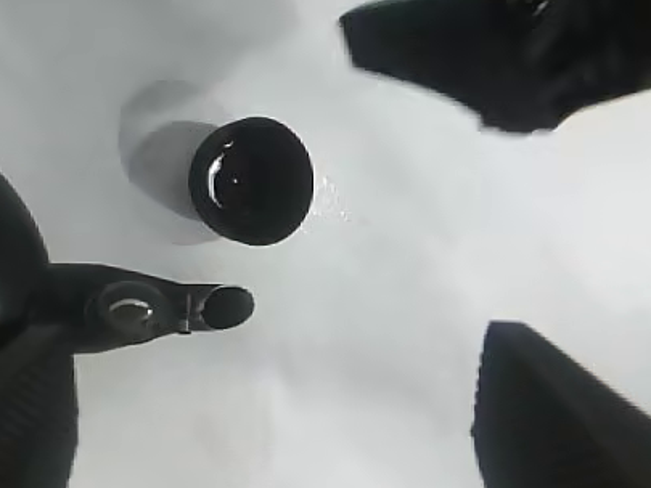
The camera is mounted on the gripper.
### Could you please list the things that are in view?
There is a round black cup-like object, a dark object with a spout-like tip, and dark gripper parts at the edges, all over a pale surface.

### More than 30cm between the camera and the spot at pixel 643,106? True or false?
True

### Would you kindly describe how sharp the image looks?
The image looks rather soft and slightly blurry, with little fine detail.

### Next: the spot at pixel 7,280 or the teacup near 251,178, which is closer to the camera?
The spot at pixel 7,280

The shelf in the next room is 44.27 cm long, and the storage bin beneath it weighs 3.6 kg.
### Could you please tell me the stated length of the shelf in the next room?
The shelf in the next room is stated to be 44.27 cm long.

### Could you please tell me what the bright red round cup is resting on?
The round cup-like object is actually black rather than bright red, and it is resting on a pale, whitish surface.

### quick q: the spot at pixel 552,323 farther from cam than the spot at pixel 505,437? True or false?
True

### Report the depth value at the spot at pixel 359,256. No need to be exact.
38cm

